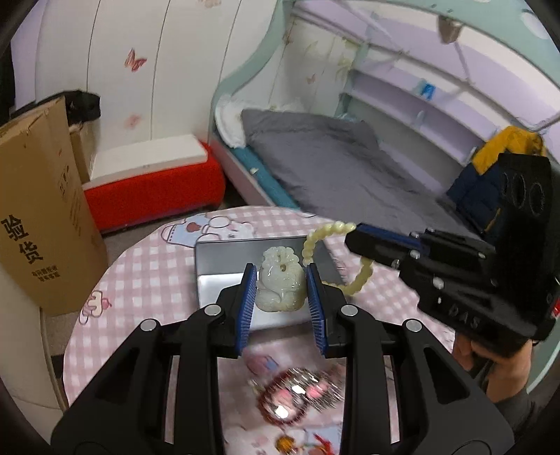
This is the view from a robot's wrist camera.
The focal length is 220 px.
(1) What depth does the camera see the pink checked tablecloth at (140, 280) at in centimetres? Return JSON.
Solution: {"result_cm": 20.9}
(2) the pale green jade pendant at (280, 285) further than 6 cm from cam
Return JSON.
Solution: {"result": true}
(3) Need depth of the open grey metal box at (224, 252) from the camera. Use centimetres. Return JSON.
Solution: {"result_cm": 20.2}
